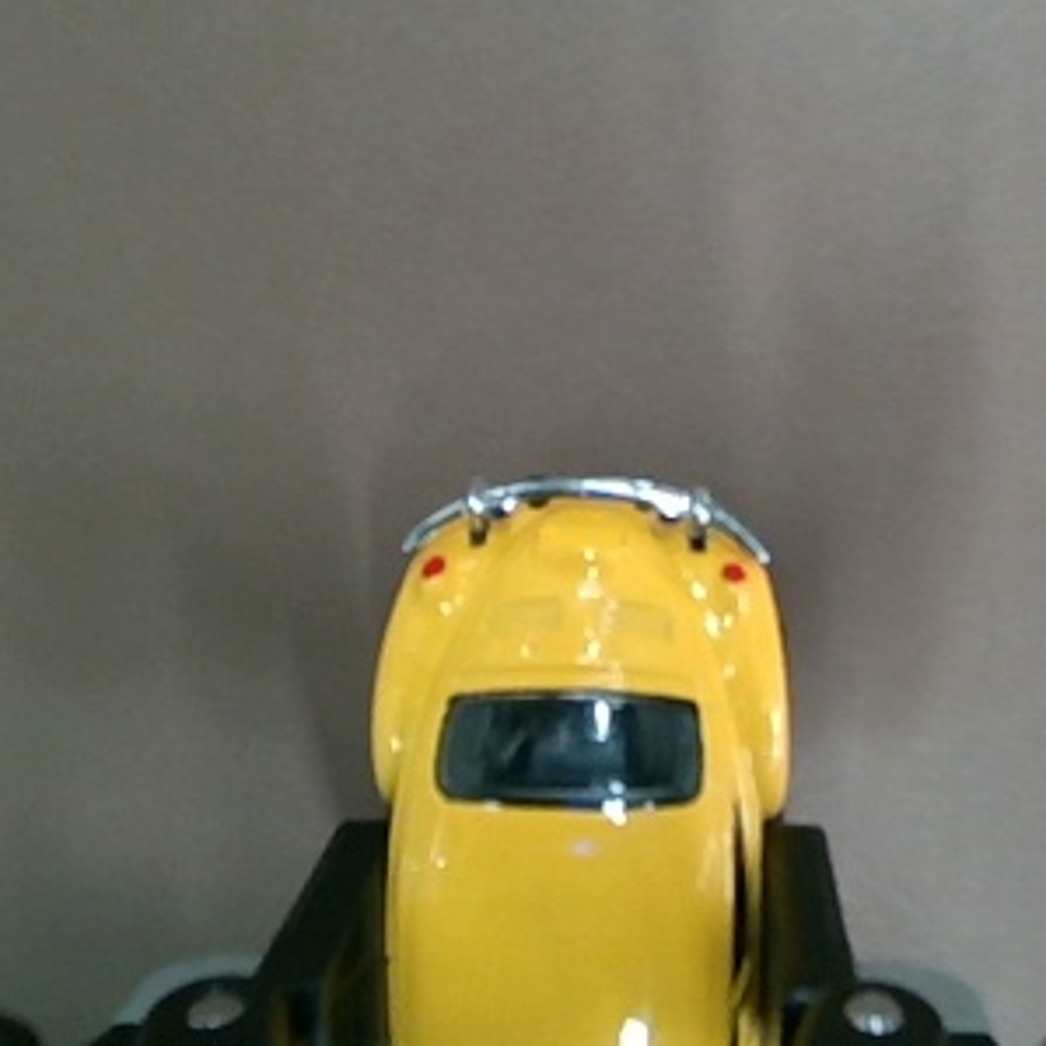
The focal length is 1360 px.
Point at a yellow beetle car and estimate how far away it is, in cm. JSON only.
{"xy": [578, 694], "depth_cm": 14.0}
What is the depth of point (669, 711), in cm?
14.0
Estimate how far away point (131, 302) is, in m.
0.164
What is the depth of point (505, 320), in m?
0.164
